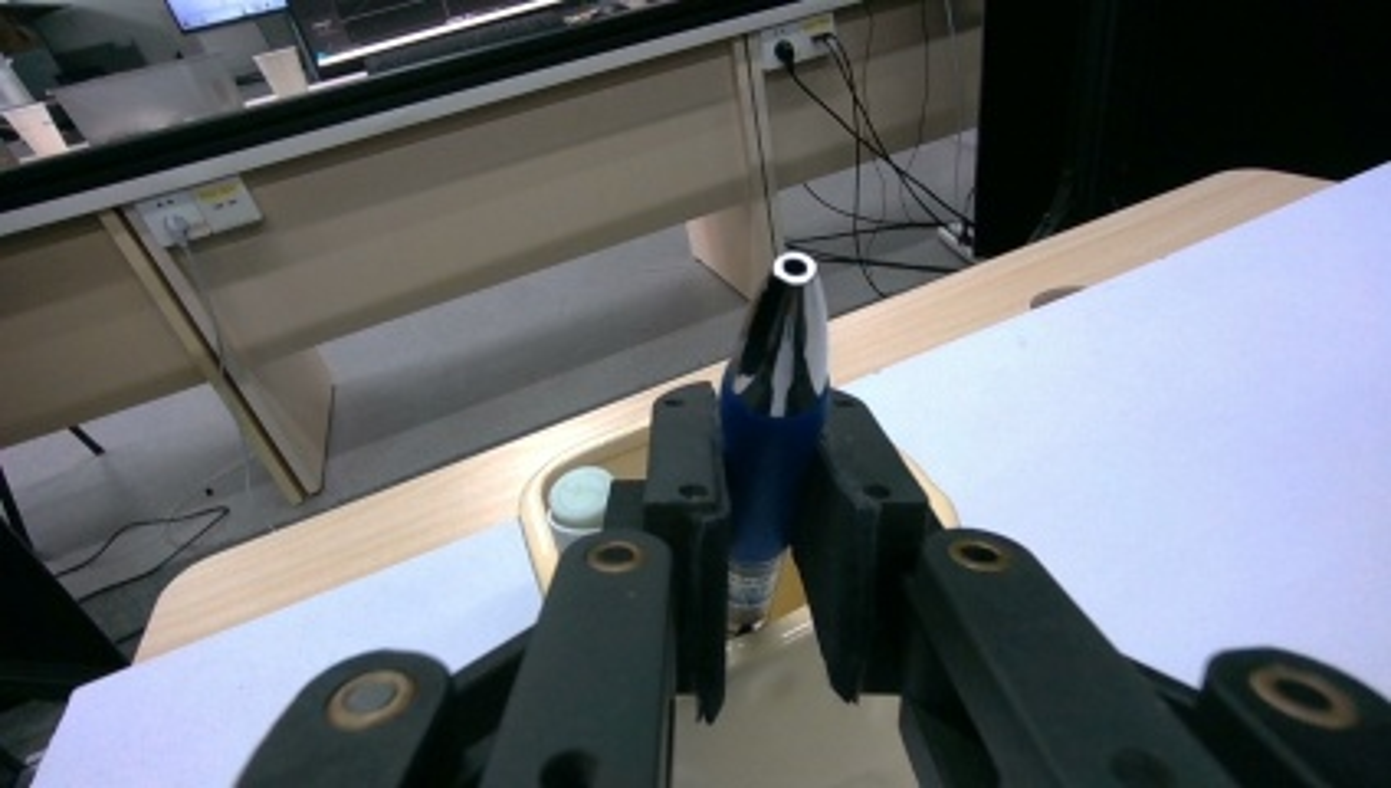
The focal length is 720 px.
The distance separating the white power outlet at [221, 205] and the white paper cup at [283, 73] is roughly 276 millimeters.
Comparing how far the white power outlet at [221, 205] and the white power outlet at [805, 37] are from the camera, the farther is the white power outlet at [805, 37].
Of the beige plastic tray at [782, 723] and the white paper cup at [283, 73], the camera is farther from the white paper cup.
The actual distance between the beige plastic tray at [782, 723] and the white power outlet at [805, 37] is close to 1577 millimeters.
